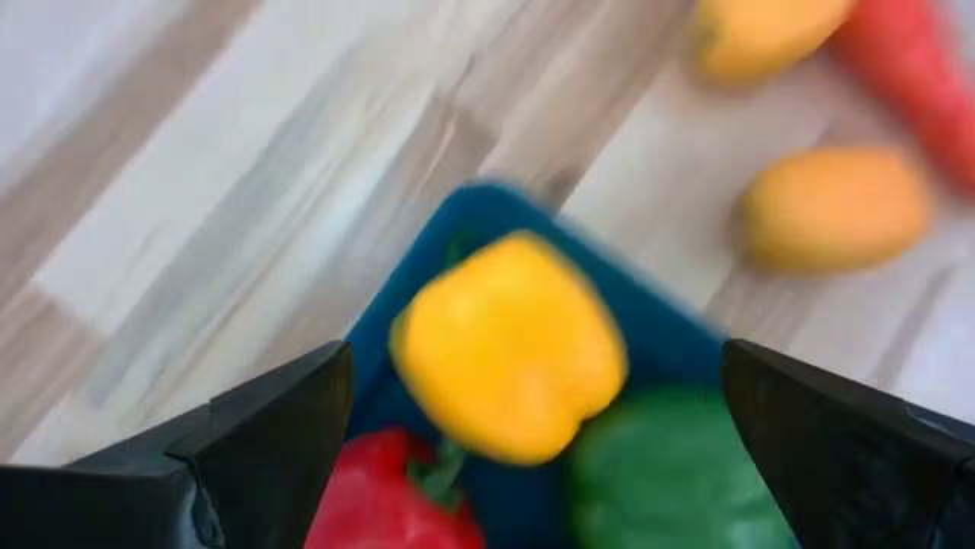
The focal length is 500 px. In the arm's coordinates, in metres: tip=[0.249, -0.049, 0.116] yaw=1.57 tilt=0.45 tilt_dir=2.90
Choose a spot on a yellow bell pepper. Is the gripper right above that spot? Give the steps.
Yellow bell pepper: at (511, 349)
Spot straight below the gripper: (504, 352)
Offset right in the image: about 0.003 m
Offset up in the image: about 0.000 m
Image right, in the arm's axes = (cos(yaw), sin(yaw)) = (cos(1.57), sin(1.57)) = (0.001, 1.000)
Image up, in the arm's axes = (-sin(yaw), cos(yaw)) = (-1.000, 0.001)
Move = offset right * image right + offset up * image up = 0.003 * (0.001, 1.000) + 0.000 * (-1.000, 0.001) = (0.000, 0.003) m
New position = tip + move = (0.249, -0.049) + (0.000, 0.003) = (0.249, -0.046) m
Length of the move = sqrt(0.000^2 + 0.003^2) = 0.003 m
Lined up (within 0.02 m)? 0.003 < 0.02, so yes
